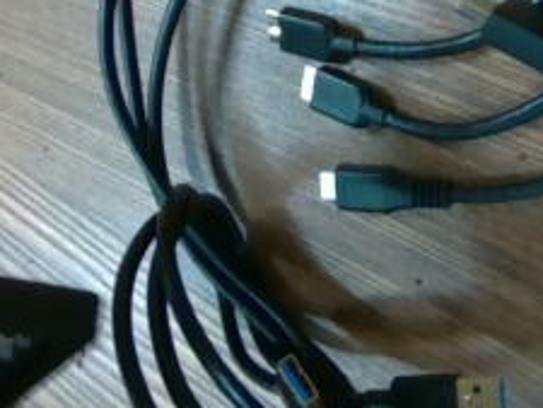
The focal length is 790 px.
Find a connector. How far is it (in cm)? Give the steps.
Location: (363, 187)
Edge pixels: (319, 188), (452, 188)
Apparent span = 452 - 319 = 133 px
True span: about 4.5 cm
Depth = focal length * true span / apparent span = 790 * 4.5 / 133 = 26.7 cm
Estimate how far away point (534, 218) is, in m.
0.230
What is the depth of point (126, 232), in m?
0.328
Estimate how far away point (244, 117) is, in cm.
28.7
